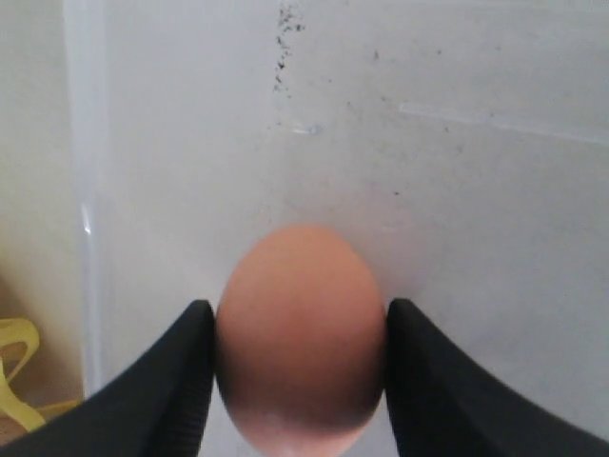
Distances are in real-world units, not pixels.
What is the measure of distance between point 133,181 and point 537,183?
0.13m

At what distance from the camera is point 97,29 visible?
0.525 feet

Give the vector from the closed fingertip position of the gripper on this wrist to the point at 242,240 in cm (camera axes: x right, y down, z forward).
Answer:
(-1.9, -2.2, 3.1)

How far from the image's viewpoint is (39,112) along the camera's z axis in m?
0.18

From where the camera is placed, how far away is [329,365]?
0.10 meters

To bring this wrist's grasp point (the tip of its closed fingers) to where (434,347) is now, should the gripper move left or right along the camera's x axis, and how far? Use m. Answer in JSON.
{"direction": "right", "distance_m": 0.027}

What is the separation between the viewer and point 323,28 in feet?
0.40

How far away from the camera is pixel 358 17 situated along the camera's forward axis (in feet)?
0.38

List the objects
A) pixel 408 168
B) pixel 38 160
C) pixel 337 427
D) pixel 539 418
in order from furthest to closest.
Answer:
pixel 38 160 → pixel 408 168 → pixel 337 427 → pixel 539 418

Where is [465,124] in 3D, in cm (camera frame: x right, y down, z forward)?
(3.8, -2.0, 11.1)

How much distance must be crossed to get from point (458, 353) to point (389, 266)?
0.127 ft

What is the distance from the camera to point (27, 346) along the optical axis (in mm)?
220

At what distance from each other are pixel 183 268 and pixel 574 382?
0.12m

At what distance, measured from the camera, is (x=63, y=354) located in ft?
0.71

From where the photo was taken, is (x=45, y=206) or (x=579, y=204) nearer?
(x=579, y=204)

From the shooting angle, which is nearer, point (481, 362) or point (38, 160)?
point (481, 362)

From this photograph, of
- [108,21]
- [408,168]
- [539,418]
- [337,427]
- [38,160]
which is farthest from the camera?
[38,160]

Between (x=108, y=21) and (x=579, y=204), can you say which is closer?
(x=579, y=204)

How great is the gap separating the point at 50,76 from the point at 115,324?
99 millimetres

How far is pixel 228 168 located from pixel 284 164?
0.067 ft

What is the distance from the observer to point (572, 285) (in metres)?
0.11

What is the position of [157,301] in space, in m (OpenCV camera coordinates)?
(-0.055, 0.035, 0.177)

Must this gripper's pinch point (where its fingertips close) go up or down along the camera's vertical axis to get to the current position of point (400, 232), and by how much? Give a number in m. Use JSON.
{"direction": "up", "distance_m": 0.025}

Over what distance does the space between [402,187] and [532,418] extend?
6.3 cm

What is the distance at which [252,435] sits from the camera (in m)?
0.10

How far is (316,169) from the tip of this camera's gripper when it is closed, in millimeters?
44

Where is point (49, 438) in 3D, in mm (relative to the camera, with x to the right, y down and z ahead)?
(-34, 31, 64)
